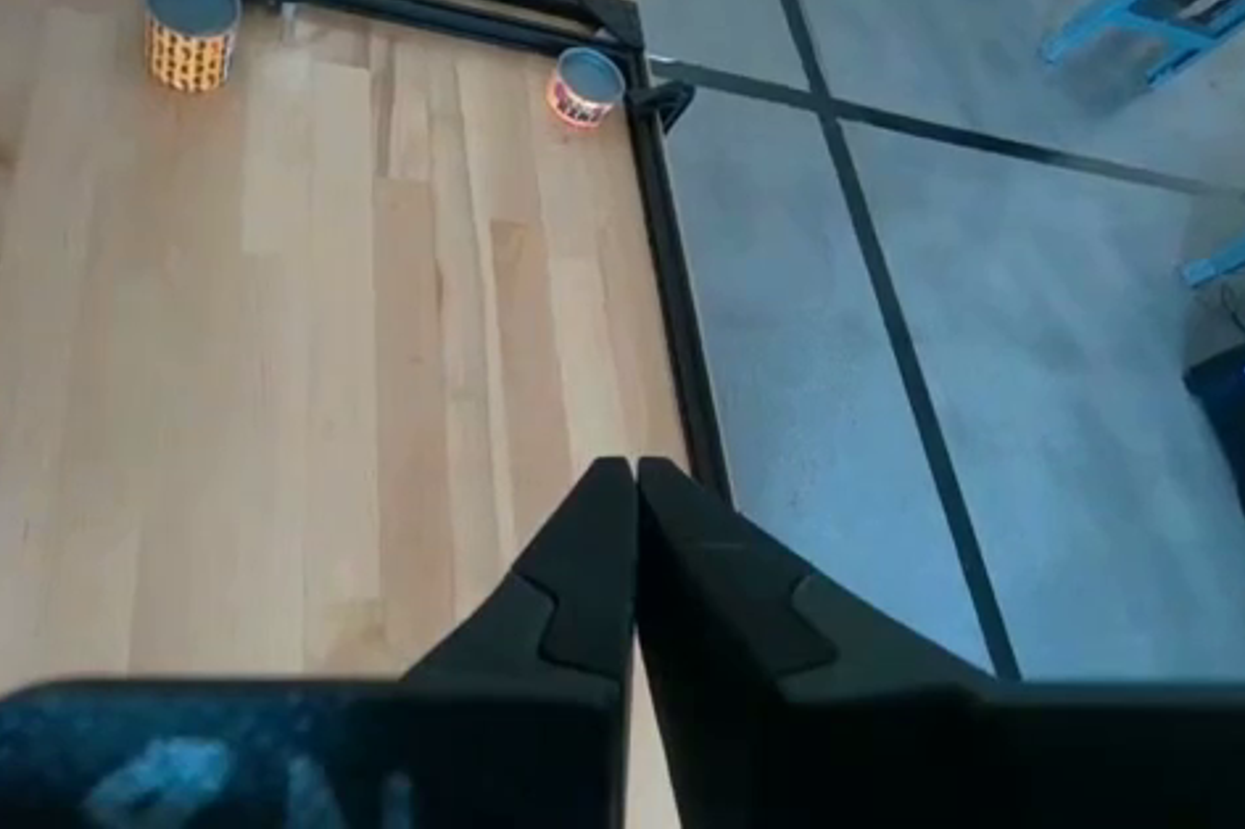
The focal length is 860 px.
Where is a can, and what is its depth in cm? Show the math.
Position in the image: (193, 1)
Edges: (146, 30), (236, 30)
Apparent size = 236 - 146 = 90 px
Physical size ~ 6.1 cm
Distance = focal length * physical size / apparent size = 860 * 6.1 / 90 = 58.3 cm
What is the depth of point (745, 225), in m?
2.071
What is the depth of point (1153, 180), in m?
2.976
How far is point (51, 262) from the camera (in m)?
0.541
